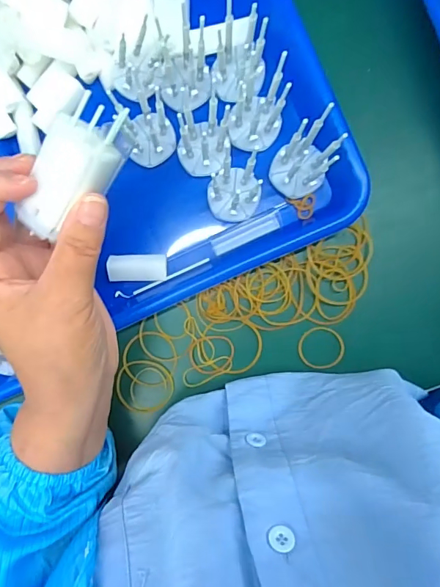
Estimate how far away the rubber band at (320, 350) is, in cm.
33.3
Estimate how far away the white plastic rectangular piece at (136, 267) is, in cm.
33.9
